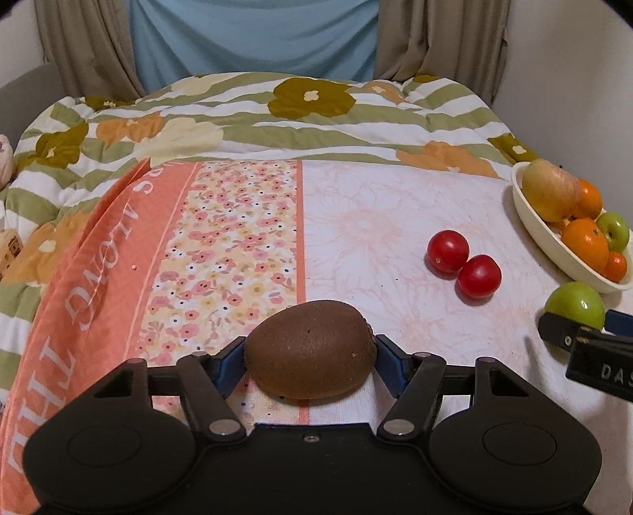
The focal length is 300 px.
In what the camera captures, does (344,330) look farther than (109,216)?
No

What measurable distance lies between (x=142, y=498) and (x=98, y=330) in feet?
0.534

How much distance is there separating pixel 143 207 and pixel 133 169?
63 mm

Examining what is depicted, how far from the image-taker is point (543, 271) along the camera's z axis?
20.7cm

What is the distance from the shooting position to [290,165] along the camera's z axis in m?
0.281

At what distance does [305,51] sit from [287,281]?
4.453 feet

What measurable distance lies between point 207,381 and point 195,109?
0.928 m

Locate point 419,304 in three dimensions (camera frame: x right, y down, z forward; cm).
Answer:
(7.1, 1.8, 18.5)

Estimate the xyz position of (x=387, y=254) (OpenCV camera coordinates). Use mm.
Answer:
(56, -16, 211)

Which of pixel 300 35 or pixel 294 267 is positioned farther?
pixel 300 35

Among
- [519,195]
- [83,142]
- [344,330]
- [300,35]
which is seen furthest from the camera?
[300,35]

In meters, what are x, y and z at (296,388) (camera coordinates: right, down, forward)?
(-0.007, 0.050, 0.125)

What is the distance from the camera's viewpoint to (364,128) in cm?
68.9

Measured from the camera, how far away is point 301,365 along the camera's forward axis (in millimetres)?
122

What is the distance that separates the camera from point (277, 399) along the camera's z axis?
145mm

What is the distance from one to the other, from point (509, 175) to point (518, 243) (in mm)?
570

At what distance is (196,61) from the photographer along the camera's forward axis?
1029 millimetres

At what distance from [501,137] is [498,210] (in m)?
0.787

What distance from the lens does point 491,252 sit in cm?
21.7

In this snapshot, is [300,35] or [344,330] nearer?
[344,330]

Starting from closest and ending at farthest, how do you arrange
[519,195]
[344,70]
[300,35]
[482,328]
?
[482,328]
[519,195]
[300,35]
[344,70]

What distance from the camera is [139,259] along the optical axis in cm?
19.9

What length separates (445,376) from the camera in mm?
90
